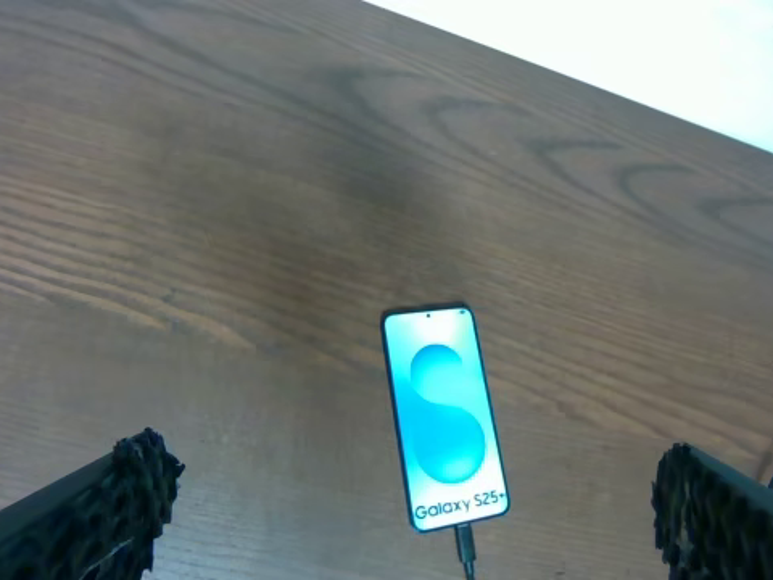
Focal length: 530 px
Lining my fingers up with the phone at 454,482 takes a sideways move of 29mm to the right.
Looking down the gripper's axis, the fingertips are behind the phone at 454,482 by 206mm.
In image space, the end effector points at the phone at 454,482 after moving down.
